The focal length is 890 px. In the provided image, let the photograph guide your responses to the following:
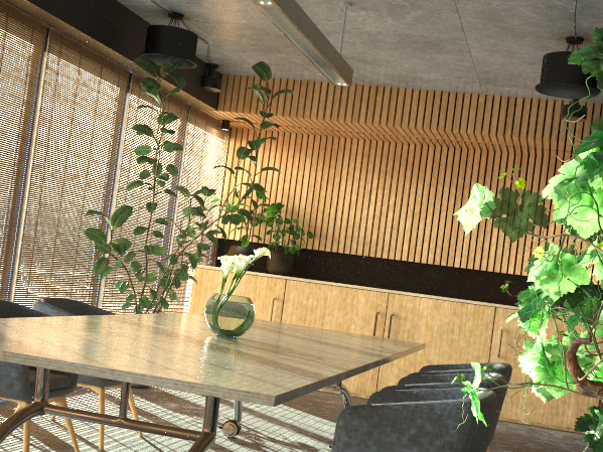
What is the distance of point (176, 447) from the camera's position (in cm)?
636

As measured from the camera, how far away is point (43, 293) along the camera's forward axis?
7740 millimetres

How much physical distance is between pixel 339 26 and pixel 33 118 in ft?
8.75

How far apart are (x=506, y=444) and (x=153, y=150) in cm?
465

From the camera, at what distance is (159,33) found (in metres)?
7.89

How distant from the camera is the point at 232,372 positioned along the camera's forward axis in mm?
3546

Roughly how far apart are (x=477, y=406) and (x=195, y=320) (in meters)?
4.43

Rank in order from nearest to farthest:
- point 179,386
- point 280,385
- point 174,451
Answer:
point 179,386
point 280,385
point 174,451

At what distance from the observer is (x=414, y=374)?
5439mm

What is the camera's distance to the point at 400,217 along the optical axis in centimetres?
1105

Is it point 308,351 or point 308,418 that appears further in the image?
point 308,418

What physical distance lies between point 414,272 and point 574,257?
9.53 meters

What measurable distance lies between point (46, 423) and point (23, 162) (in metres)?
2.09

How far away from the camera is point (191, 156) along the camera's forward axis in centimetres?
1045

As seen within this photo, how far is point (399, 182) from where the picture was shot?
35.7 ft

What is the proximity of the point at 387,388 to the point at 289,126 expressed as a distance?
6617mm

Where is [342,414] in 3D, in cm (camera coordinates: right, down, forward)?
(17, 79, 372)

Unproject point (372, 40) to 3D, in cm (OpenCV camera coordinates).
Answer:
(65, -166, 806)

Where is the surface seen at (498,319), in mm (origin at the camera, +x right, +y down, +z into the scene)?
(2199, 1043, 9845)

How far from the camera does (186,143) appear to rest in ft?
33.7

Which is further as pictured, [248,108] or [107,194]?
[248,108]

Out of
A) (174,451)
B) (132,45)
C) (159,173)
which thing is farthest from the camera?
(159,173)
